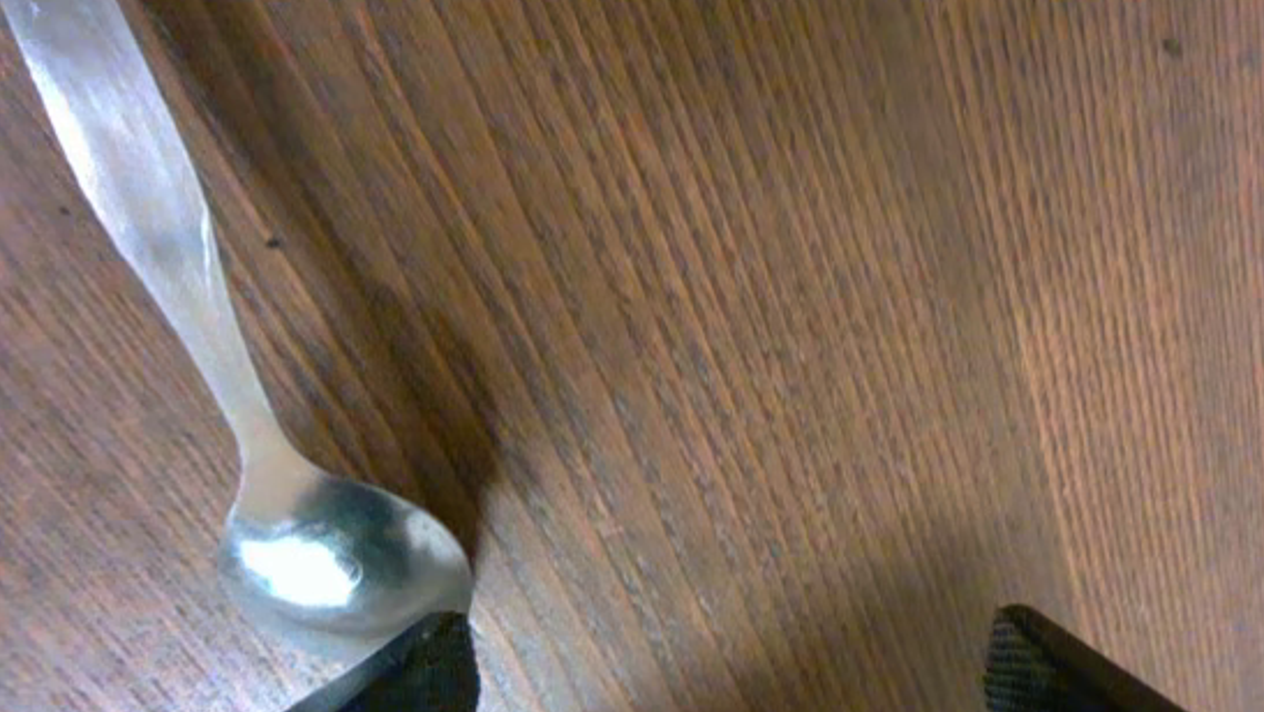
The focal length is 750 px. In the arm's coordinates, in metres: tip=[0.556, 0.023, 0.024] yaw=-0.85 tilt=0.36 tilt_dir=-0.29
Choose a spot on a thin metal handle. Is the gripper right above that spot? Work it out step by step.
Thin metal handle: at (79, 47)
Going straight down, the gripper lands at: (673, 538)
Gap right in the image ≈ -0.068 m
Gap up in the image ≈ 0.071 m
Image right, in the arm's axes = (cos(yaw), sin(yaw)) = (cos(-0.85), sin(-0.85)) = (0.660, -0.751)
Image up, in the arm's axes = (-sin(yaw), cos(yaw)) = (0.751, 0.660)
Move = gap right × image right + gap up × image up = -0.068 × (0.660, -0.751) + 0.071 × (0.751, 0.660) = (0.008, 0.098) m
New position = tip + move = (0.556, 0.023) + (0.008, 0.098) = (0.564, 0.121) m
Length of the move = √(0.008² + 0.098²) = 0.098 m
Lined up (within 0.02 m)? 0.098 ≥ 0.02, so no
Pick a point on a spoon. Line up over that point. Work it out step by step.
Spoon: at (343, 562)
Going straight down, the gripper lands at: (673, 538)
Gap right in the image ≈ -0.049 m
Gap up in the image ≈ 0.005 m (measured in the arm's xy plane; from this camera angle, the point appears below the landing spot)
Image right, in the arm's axes = (cos(yaw), sin(yaw)) = (cos(-0.85), sin(-0.85)) = (0.660, -0.751)
Image up, in the arm's axes = (-sin(yaw), cos(yaw)) = (0.751, 0.660)
Move = gap right × image right + gap up × image up = -0.049 × (0.660, -0.751) + 0.005 × (0.751, 0.660) = (-0.029, 0.040) m
New position = tip + move = (0.556, 0.023) + (-0.029, 0.040) = (0.527, 0.063) m
Length of the move = √((-0.029)² + 0.040²) = 0.049 m
Already lined up (within 0.02 m)? 0.049 ≥ 0.02, so no
